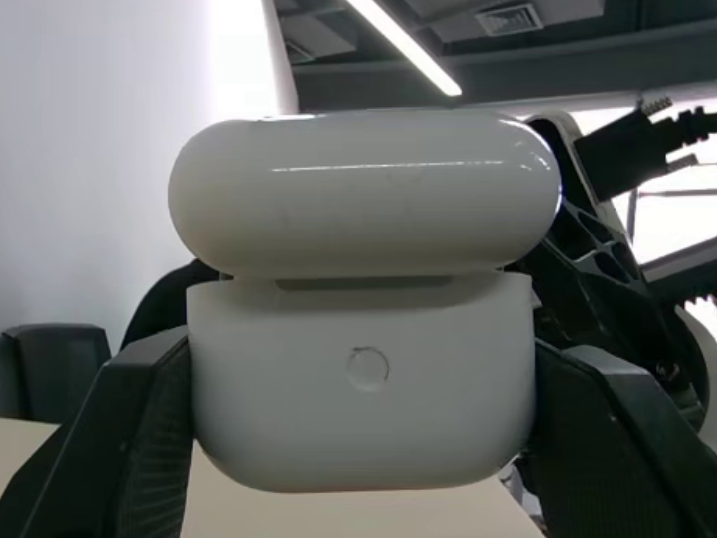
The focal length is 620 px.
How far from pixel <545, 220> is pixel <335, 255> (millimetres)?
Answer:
About 28 millimetres
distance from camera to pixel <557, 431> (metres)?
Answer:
About 0.083 metres
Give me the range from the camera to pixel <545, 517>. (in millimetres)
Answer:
About 86 millimetres
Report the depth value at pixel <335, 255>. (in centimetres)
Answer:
About 8.0 centimetres
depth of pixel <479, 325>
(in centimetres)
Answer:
About 8.8 centimetres
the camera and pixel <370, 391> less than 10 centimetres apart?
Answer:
Yes
